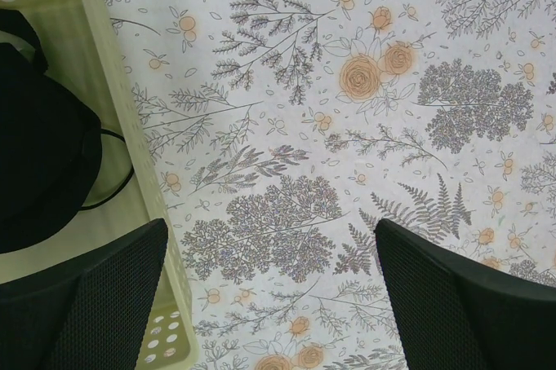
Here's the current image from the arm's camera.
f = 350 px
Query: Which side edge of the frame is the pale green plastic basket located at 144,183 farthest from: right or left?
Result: right
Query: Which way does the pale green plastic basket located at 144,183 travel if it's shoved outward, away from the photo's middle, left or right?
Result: left
